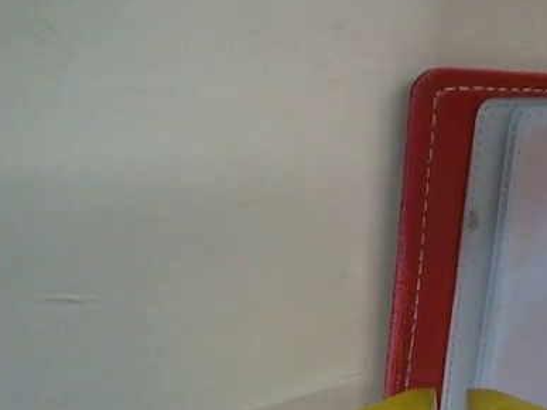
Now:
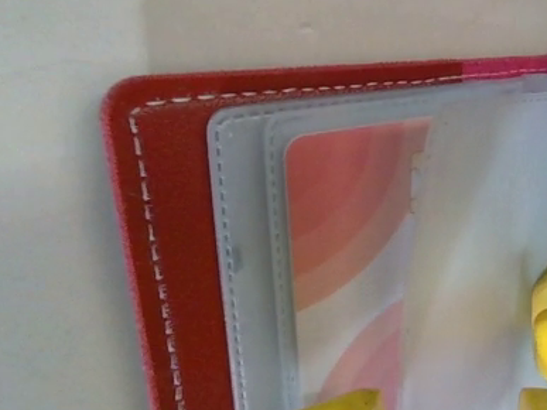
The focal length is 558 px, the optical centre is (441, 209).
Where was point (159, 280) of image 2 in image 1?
[423, 228]
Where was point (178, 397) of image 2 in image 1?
[413, 330]
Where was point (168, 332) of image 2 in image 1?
[420, 273]
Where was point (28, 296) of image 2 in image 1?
[332, 235]
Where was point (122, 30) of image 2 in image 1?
[421, 42]
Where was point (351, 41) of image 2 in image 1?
out of view
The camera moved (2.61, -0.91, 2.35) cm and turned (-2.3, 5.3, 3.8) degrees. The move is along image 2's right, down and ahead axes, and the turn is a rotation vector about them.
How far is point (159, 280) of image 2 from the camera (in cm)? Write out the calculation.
Same point in image 1: (423, 228)
Lens distortion: small
Without the rotation = (423, 228) rotated by (2.3, -5.3, -3.8) degrees = (372, 209)
Parallax in x = 372 − 159 = 213 px
Pixels from centre = 372 − 441 = -69 px
Depth = (focal length × move right − pixels from centre × move ahead) ÷ parallax = (558 × 2.61 − (-69) × 2.35) ÷ 213 = (1456.38 − (-162.15)) ÷ 213 = 1618.53 ÷ 213 = 7.6 cm
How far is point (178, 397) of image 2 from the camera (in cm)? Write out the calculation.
Same point in image 1: (413, 330)
Lens distortion: small
Without the rotation = (413, 330) rotated by (2.3, -5.3, -3.8) degrees = (369, 311)
Parallax in x = 369 − 178 = 191 px
Pixels from centre = 369 − 441 = -72 px
Depth = (focal length × move right − pixels from centre × move ahead) ÷ parallax = (558 × 2.61 − (-72) × 2.35) ÷ 191 = (1456.38 − (-169.2)) ÷ 191 = 1625.58 ÷ 191 = 8.5 cm
